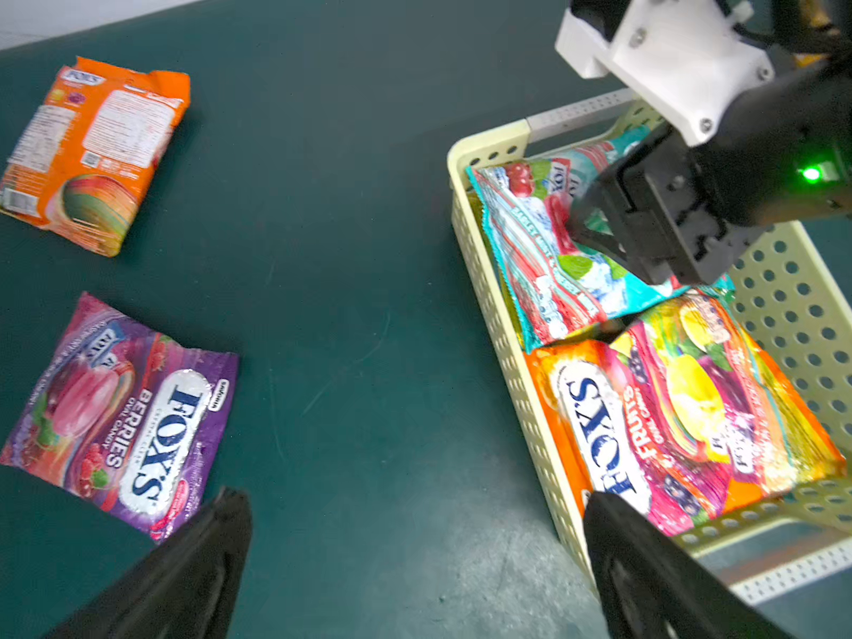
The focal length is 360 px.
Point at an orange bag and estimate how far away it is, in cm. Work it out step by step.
Pixel: (83, 161)
Edges: (50, 230), (126, 69)
Size in the image = √((126 - 50)² + (230 - 69)²) = 178 px
Physical size ≈ 16.2 cm
Depth = focal length · physical size / size in the image = 360 · 16.2 / 178 = 32.8 cm
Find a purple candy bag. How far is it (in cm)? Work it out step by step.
Pixel: (119, 429)
Edges: (44, 371), (213, 456)
Size in the image = √((213 - 44)² + (456 - 371)²) = 189 px
Physical size ≈ 14.0 cm
Depth = focal length · physical size / size in the image = 360 · 14.0 / 189 = 26.7 cm
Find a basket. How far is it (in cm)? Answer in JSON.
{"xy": [840, 391], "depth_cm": 23.0}
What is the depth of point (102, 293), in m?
0.31
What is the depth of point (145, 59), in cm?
36.4
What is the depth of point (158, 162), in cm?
33.7
